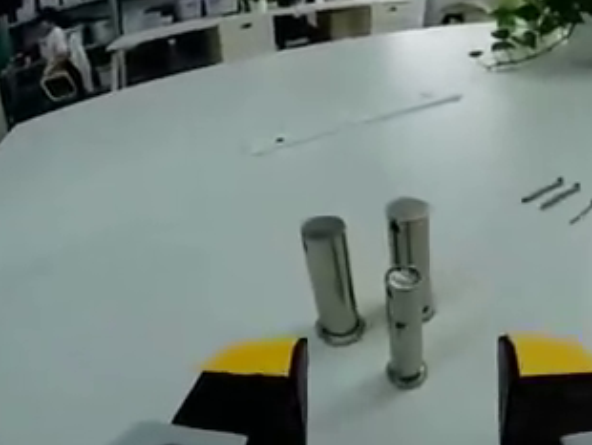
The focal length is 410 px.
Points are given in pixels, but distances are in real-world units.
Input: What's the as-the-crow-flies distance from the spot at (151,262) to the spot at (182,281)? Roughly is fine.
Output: 4 cm.
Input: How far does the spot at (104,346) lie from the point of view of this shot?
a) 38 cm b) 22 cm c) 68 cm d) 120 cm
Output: b
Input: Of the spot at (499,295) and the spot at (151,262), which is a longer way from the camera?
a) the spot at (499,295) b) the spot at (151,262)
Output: b
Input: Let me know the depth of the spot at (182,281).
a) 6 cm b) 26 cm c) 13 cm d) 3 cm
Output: b
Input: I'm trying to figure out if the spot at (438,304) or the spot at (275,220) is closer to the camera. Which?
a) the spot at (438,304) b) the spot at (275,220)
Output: a
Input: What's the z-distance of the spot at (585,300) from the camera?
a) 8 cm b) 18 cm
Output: b
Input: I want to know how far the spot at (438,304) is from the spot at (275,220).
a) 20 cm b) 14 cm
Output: b
